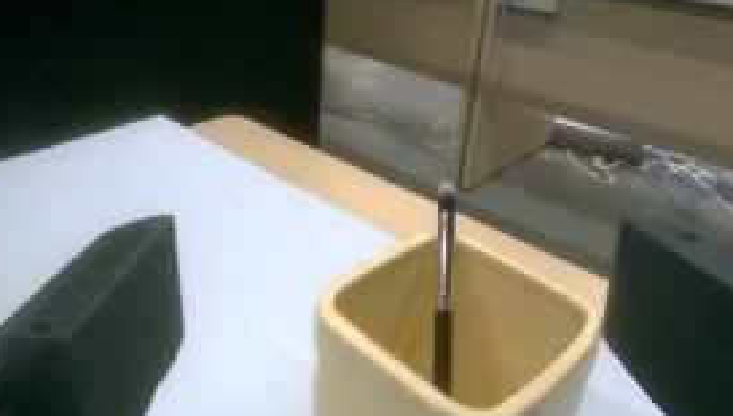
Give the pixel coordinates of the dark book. This photo doesn't show any dark book.
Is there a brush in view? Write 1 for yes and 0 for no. 1
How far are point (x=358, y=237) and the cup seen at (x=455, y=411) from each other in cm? Approximately 28 centimetres.
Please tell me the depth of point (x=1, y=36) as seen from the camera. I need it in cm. That's 98 centimetres.
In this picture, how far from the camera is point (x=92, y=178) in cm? About 49 centimetres from the camera.
